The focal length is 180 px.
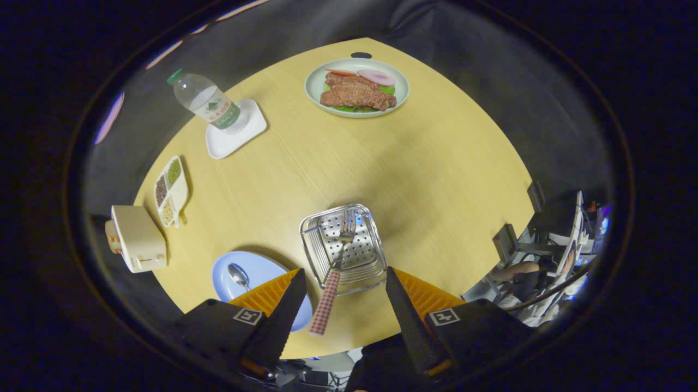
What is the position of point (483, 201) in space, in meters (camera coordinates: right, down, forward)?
(0.248, -0.004, 0.274)

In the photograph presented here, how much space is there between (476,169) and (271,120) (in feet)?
1.353

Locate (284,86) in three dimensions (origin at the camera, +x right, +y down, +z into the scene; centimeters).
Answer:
(-15.2, -30.0, 29.2)

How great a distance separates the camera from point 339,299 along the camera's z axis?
0.268 meters

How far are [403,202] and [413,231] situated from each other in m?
0.057

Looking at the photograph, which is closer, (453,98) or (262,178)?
(262,178)

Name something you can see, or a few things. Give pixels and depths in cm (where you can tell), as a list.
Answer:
- spoon (239, 275): 24.6 cm
- water bottle (204, 100)
- white tray (235, 133): 27.4 cm
- light blue plate (262, 270): 25.5 cm
- metal cutlery holder (368, 260): 25.7 cm
- wooden table (425, 163): 28.7 cm

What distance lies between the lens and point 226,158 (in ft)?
0.901

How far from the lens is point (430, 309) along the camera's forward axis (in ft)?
0.250

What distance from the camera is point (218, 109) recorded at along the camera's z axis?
7.45 inches

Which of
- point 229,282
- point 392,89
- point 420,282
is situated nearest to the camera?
point 420,282

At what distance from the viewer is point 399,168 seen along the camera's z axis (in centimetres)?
28.5

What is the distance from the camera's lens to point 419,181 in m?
0.284

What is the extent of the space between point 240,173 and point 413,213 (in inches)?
12.32

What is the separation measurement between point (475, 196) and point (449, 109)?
0.228 metres

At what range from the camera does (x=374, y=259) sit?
0.256m

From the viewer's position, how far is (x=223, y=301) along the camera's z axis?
22.7 cm

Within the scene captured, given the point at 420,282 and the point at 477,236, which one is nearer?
the point at 420,282
